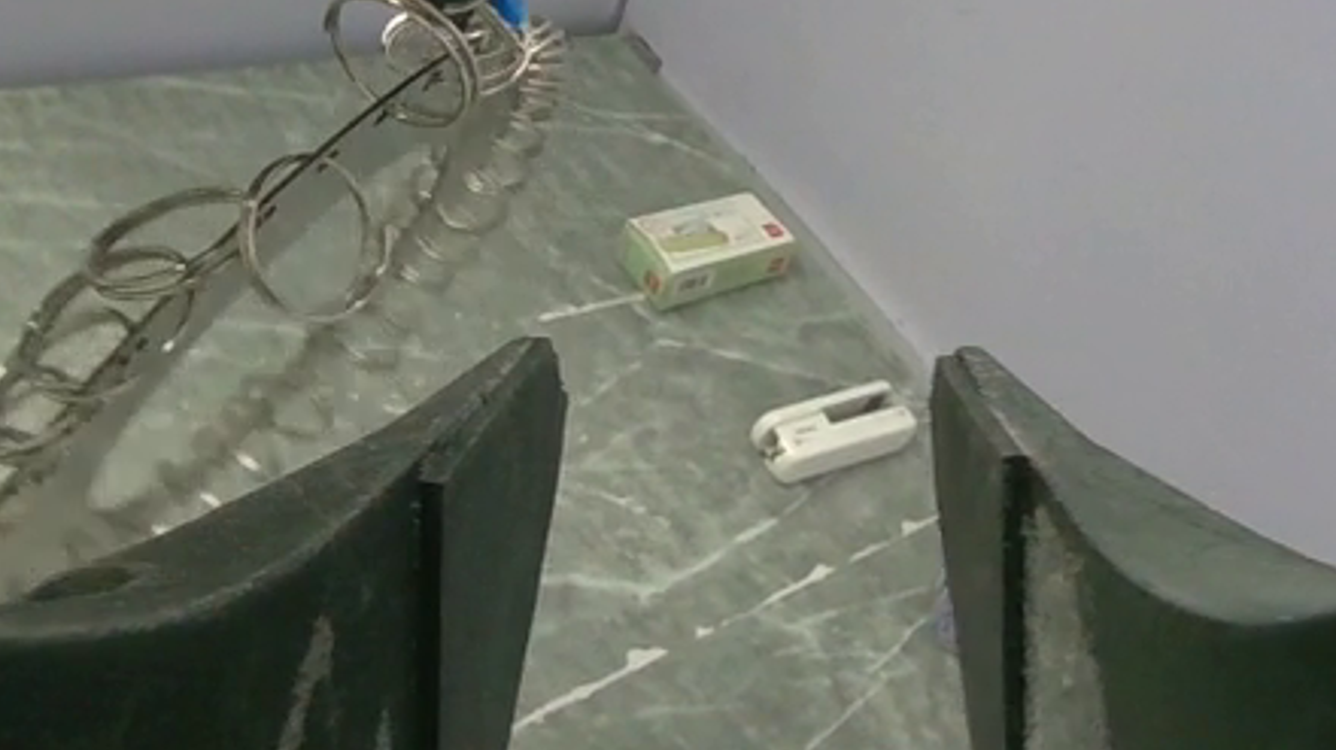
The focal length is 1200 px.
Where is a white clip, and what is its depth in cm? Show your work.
Location: (815, 438)
Opposite edges: (823, 395), (844, 465)
Span in the image = √((844 − 823)² + (465 − 395)²) = 73 px
Real span ≈ 4.4 cm
Distance = focal length × real span ÷ span in the image = 1200 × 4.4 ÷ 73 = 72.3 cm
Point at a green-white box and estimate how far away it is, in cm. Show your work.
Location: (699, 250)
Opposite edges: (625, 271), (782, 225)
Span in the image = √((782 − 625)² + (271 − 225)²) = 164 px
Real span ≈ 11.6 cm
Distance = focal length × real span ÷ span in the image = 1200 × 11.6 ÷ 164 = 84.9 cm
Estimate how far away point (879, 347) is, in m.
0.832
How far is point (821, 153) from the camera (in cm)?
89.8
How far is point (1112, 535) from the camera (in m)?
0.083
